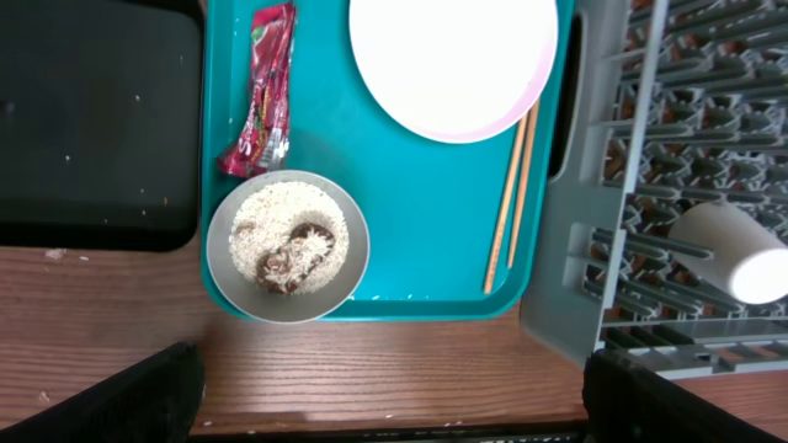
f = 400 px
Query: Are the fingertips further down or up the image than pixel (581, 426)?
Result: up
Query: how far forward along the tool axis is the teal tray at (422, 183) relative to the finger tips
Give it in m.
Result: around 0.277 metres
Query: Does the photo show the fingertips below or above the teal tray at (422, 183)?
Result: below
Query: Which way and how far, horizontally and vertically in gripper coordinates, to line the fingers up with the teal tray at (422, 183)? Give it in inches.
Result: right by 1.0 inches and down by 2.3 inches
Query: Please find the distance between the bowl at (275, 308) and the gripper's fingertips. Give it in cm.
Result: around 24.6 centimetres
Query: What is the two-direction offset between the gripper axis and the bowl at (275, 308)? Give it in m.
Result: left by 0.096 metres and down by 0.130 metres
